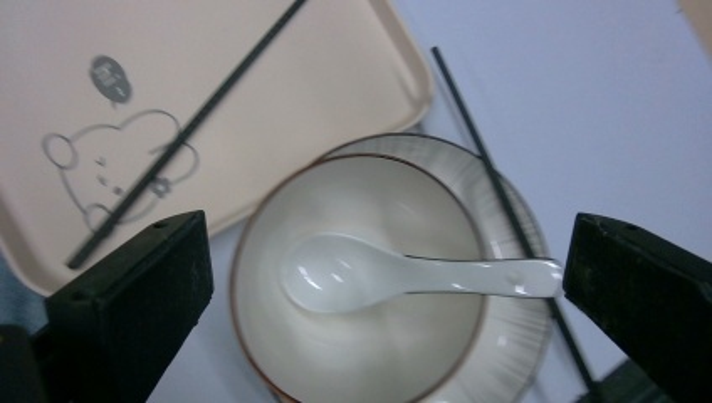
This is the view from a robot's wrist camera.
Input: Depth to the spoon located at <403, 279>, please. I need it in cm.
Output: 18.0 cm
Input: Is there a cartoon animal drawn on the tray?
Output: Yes, the tray has a simple cartoon animal face drawn on it.
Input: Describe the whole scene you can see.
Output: You are looking down at a pale surface with a light-coloured tray at the upper left and a white, dark-rimmed bowl resting on a ridged white dish. A white spoon lies across the bowl, and one dark, thin stick lies over the tray while another crosses the dish on the right. The two black jaws of the gripper show at the left and right edges.
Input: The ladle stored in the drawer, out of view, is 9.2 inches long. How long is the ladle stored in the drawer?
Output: The ladle in the drawer is 9.2 inches long.
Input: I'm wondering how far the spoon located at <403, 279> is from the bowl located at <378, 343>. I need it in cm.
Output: 4.8 cm
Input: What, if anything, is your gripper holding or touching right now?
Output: My gripper's jaws are open and don't appear to be holding anything, though the tip of the spoon's handle is close to the right jaw.
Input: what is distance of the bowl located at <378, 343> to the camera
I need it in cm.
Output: 20.3 cm
